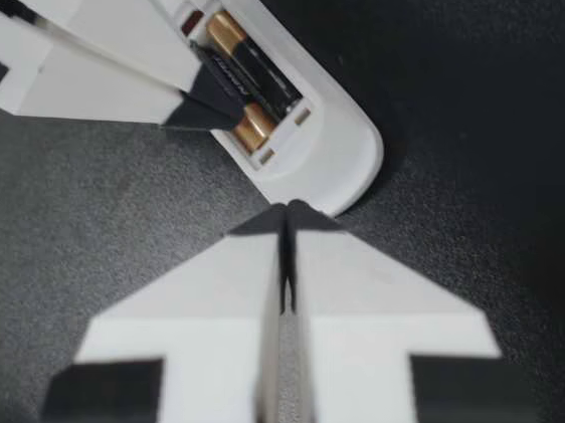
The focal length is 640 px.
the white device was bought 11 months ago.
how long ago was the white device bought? 11 months ago
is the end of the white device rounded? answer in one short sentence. yes, its end is rounded.
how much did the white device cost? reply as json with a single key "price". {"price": "can't tell from the photo"}
Can you tell how far point (233,200) is from the camera (inches)? Tell me briefly. About 10.5 inches.
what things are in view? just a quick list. white device, two batteries, gripper fingers, dark surface
